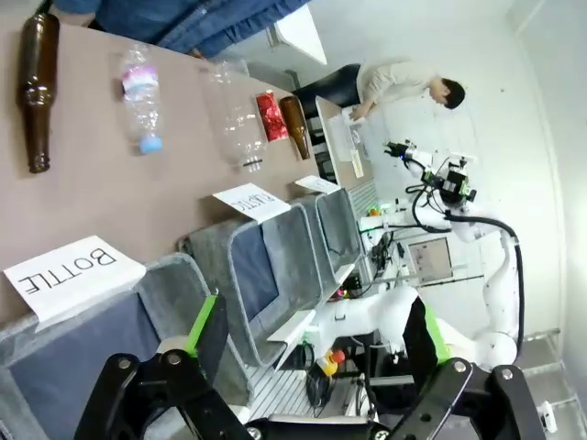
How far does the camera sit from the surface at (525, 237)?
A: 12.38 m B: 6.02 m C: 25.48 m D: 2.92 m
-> D
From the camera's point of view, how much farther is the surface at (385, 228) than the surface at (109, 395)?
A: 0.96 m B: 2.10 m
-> B
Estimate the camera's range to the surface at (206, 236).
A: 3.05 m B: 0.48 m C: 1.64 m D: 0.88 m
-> B
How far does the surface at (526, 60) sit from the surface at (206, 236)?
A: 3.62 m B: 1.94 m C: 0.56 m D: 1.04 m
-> A
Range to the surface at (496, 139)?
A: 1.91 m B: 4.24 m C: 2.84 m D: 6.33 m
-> C
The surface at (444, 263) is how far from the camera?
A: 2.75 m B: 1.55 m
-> A
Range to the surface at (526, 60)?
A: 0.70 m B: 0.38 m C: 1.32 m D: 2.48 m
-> D
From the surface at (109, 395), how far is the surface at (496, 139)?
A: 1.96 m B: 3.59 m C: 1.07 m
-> B
